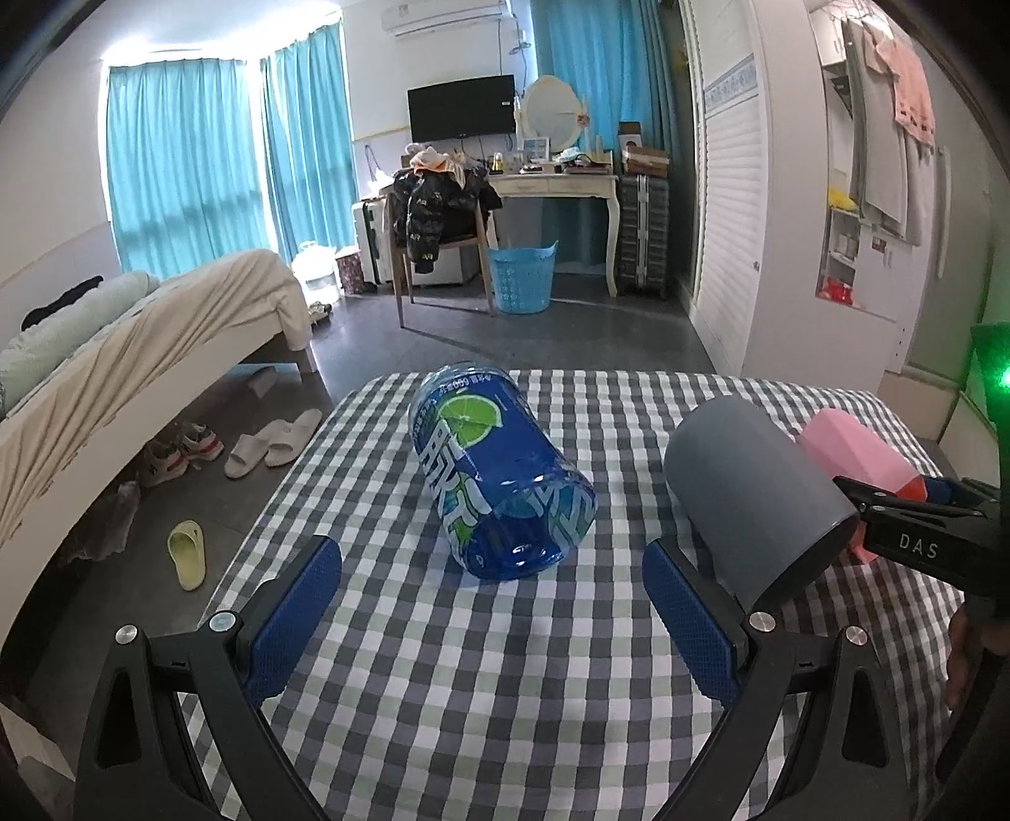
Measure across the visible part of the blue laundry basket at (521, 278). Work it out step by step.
True size ≈ 30.6 cm
Edges: (492, 283), (553, 277)
Apparent size = sqrt((553 - 492)^2 + (283 - 277)^2) = 61 px
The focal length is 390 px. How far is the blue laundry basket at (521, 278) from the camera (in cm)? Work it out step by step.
Distance = focal length * true size / apparent size = 390 * 30.6 / 61 = 195.6 cm
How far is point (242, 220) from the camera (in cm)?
242.3
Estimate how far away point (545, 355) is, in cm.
154.6
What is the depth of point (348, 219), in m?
2.707
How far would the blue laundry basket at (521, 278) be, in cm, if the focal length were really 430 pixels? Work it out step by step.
Distance = focal length * true size / apparent size = 430 * 30.6 / 61 = 215.7 cm
